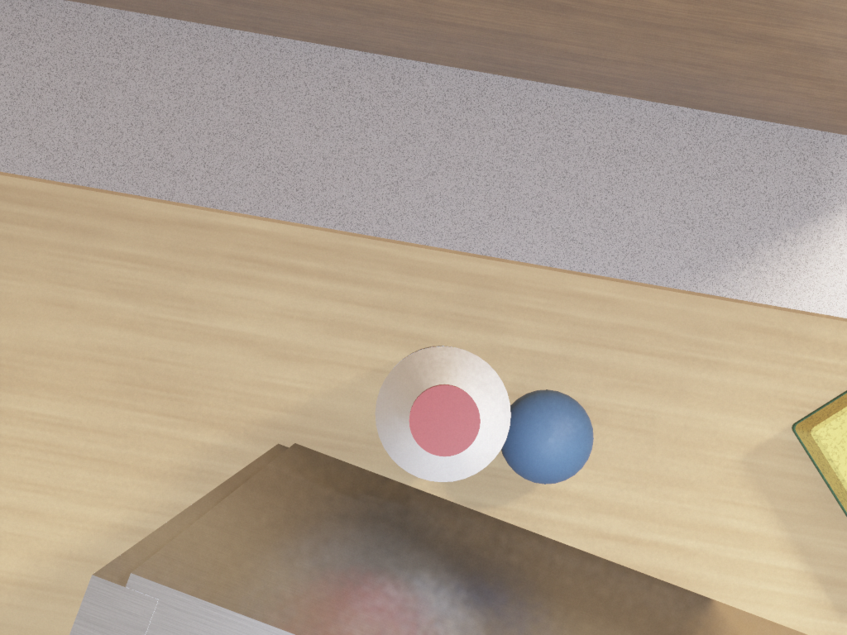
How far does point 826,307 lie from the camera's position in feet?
4.878

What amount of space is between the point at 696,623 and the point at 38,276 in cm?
39.1

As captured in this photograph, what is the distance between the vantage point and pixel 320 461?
66.2cm

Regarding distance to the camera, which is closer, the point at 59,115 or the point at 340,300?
the point at 340,300

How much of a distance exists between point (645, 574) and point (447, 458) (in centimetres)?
19.0

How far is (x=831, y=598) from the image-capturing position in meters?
0.701

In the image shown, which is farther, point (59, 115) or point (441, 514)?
point (59, 115)

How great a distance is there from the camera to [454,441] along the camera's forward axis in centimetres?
54.0

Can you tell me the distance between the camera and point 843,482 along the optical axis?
26.22 inches

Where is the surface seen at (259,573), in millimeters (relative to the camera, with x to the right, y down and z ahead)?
(-46, 71, 358)

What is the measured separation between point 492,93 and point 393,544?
41.88 inches

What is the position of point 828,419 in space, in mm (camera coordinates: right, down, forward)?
(210, 53, 667)

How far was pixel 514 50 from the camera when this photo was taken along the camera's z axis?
135.7 centimetres

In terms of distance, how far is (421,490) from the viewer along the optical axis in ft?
2.297

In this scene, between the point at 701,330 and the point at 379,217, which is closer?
the point at 701,330

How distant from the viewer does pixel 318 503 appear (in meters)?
0.523

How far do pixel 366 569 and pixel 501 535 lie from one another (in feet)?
0.740

